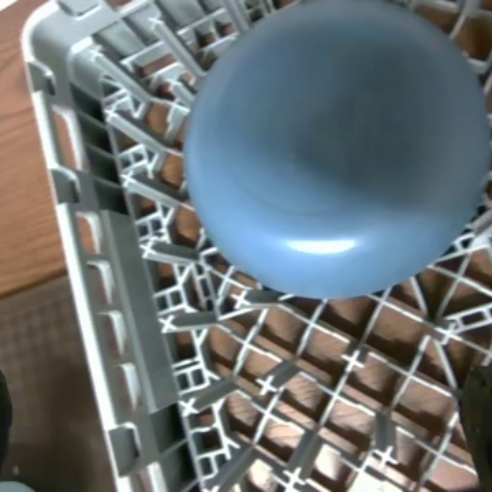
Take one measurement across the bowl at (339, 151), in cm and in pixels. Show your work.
Actual span ≈ 17.9 cm
Edge pixels: (185, 148), (489, 148)
Span in pixels = 489 − 185 = 304 px
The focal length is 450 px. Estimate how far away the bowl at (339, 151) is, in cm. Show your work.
Distance from the camera = focal length × actual span / span in pixels = 450 × 17.9 / 304 = 26.5 cm
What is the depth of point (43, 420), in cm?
41.3
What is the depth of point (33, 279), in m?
0.441
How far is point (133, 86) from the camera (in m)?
0.396
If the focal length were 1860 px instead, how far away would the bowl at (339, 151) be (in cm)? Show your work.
Distance from the camera = focal length × actual span / span in pixels = 1860 × 17.9 / 304 = 109.5 cm
